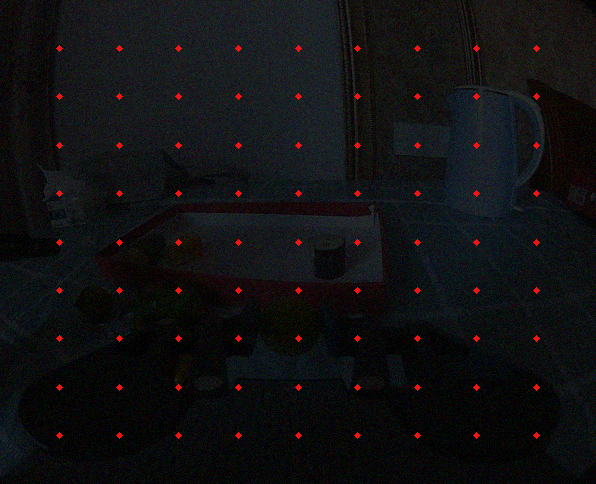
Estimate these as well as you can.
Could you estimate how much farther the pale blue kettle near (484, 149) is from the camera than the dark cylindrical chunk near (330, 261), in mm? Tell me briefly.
I'd say 120 millimeters.

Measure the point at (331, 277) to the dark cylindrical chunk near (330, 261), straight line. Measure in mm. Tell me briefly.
Best guess: 20 millimeters.

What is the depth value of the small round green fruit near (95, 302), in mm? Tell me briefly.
Its depth is about 212 millimeters.

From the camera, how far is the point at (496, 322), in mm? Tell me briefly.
Approximately 182 millimeters.

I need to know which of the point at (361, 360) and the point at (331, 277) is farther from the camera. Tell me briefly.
The point at (331, 277) is further away.

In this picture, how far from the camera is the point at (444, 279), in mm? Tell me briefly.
Roughly 252 millimeters from the viewpoint.

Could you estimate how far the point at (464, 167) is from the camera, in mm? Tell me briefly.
I'd say 416 millimeters.

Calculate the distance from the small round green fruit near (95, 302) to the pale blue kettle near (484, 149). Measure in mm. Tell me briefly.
Somewhere around 590 millimeters.

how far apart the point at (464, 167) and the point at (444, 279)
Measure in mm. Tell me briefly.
I'd say 282 millimeters.

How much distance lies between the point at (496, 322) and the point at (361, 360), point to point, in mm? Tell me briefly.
Straight line: 202 millimeters.

